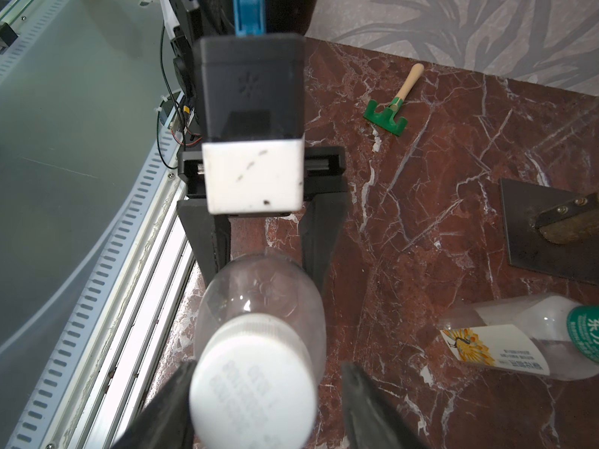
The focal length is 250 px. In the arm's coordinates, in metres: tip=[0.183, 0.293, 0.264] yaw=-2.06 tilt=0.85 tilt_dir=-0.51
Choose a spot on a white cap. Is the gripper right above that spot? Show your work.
White cap: pixel (252, 383)
Where the gripper would land: (269, 373)
Error right in the image ≈ -0.005 m
Error up in the image ≈ -0.001 m
Image right, in the arm's axes = (cos(yaw), sin(yaw)) = (cos(-2.06), sin(-2.06)) = (-0.470, -0.883)
Image up, in the arm's axes = (-sin(yaw), cos(yaw)) = (0.883, -0.470)
Move = error right * image right + error up * image up = -0.005 * (-0.470, -0.883) + (-0.001) * (0.883, -0.470) = (0.001, 0.005) m
Goal = tip + move = (0.183, 0.293) + (0.001, 0.005) = (0.184, 0.298) m
Distance to move = sqrt(0.001^2 + 0.005^2) = 0.005 m
Lined up (within 0.02 m)? 0.005 < 0.02, so yes
